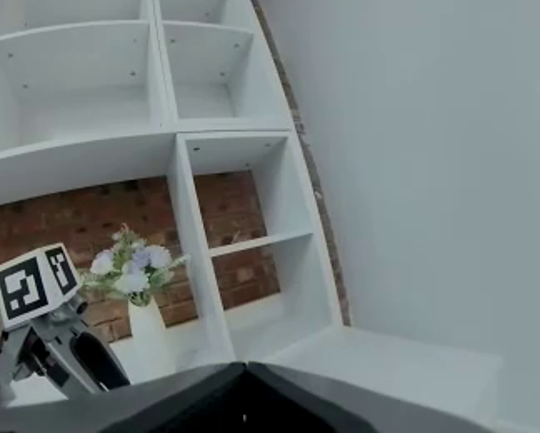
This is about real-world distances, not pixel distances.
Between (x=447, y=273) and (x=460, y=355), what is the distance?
331 millimetres

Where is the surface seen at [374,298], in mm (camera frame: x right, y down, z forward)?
(363, 278, 817)

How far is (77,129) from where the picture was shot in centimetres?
57.7

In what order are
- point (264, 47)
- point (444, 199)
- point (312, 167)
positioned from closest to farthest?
point (444, 199) < point (264, 47) < point (312, 167)

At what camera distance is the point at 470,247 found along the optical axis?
537 mm

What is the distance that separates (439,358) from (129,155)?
70.7 cm

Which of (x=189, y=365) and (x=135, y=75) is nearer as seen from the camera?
(x=189, y=365)

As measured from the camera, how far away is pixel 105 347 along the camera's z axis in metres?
0.255

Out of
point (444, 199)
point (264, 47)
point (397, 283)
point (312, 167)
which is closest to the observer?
point (444, 199)

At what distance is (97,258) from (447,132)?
2.715ft

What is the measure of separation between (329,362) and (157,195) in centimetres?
63.2

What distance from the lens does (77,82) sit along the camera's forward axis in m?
0.564

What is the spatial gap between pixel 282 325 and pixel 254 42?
0.782 meters

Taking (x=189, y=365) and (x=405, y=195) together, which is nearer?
(x=189, y=365)

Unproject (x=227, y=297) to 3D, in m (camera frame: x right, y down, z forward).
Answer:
(-0.130, 0.250, 0.745)

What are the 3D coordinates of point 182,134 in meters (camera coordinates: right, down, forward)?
(-0.174, -0.170, 0.483)

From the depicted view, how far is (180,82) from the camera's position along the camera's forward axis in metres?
0.734

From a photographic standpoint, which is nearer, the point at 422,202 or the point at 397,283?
the point at 422,202

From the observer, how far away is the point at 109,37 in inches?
18.99

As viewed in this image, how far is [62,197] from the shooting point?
1.909ft

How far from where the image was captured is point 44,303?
0.165m

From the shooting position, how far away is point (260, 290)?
799mm

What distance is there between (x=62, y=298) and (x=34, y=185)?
0.475m
